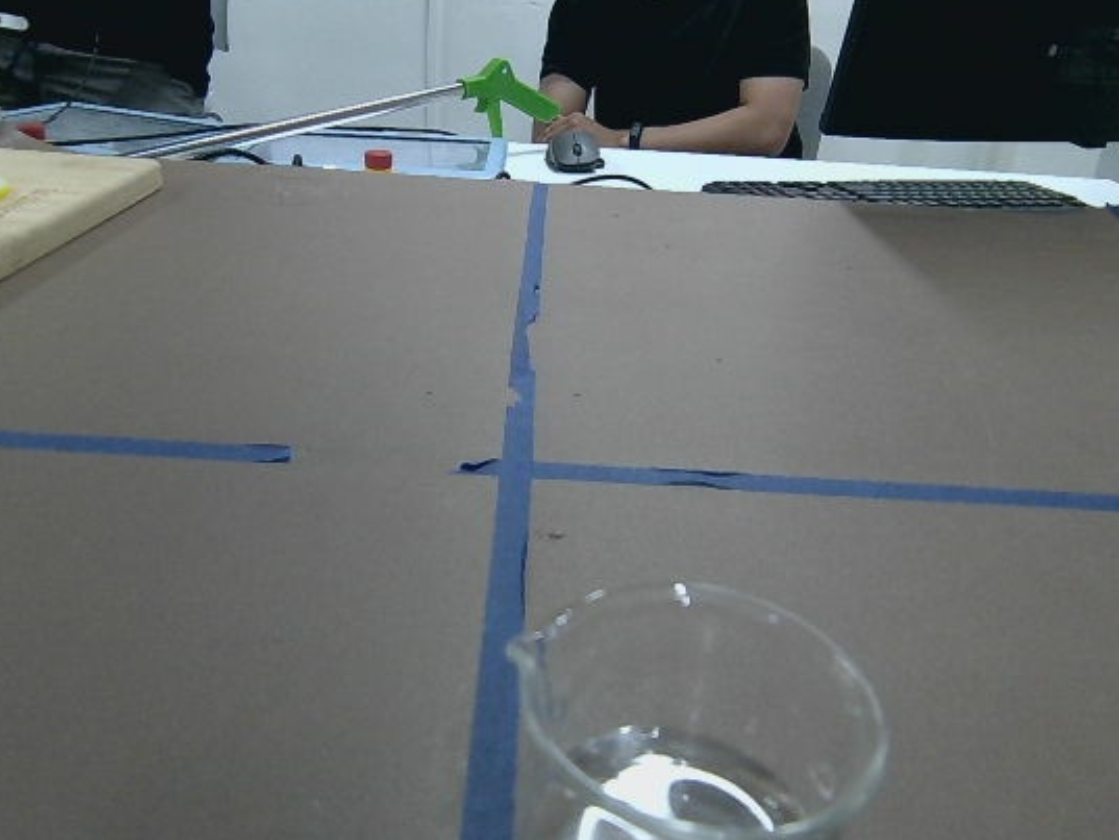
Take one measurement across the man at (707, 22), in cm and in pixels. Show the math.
Physical span ≈ 44.2 cm
Opposite edges: (552, 10), (808, 31)
Span in the image = √((808 − 552)² + (31 − 10)²) = 257 px
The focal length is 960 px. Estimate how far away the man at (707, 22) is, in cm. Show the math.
Depth = focal length × physical span / span in the image = 960 × 44.2 / 257 = 165.1 cm
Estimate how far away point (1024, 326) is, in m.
0.468
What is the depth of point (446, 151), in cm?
109.8
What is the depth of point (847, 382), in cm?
39.1
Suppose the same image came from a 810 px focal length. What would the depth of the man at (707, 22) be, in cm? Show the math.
Depth = focal length × physical span / span in the image = 810 × 44.2 / 257 = 139.3 cm
